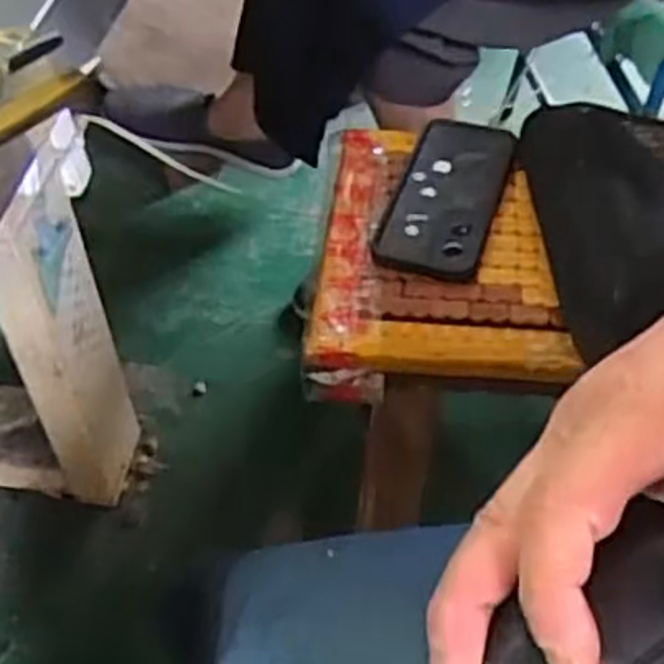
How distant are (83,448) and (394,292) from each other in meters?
0.440

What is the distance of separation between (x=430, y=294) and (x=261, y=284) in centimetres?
71.6

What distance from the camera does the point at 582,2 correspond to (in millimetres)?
991

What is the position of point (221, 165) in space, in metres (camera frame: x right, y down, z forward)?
(-0.161, -0.246, 1.423)

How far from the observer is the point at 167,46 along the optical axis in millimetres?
1594

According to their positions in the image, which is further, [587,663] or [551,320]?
[551,320]

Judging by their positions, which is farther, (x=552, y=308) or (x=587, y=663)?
(x=552, y=308)

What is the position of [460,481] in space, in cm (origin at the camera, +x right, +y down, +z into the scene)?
(15.2, 17.3, 115.9)

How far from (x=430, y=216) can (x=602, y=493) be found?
19.06 inches

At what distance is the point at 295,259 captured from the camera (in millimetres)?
1418

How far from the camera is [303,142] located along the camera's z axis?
3.762 ft

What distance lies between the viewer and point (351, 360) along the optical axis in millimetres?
673

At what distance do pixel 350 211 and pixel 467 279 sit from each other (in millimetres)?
115

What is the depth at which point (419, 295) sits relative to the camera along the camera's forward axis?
0.692 meters

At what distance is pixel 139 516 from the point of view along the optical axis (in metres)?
1.135

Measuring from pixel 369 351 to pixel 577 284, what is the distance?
0.480ft

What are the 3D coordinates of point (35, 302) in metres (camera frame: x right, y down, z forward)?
(-0.250, -0.027, 0.837)

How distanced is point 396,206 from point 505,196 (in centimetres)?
8.7

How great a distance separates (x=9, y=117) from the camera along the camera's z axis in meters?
0.417

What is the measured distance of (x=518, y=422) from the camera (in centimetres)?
113.2
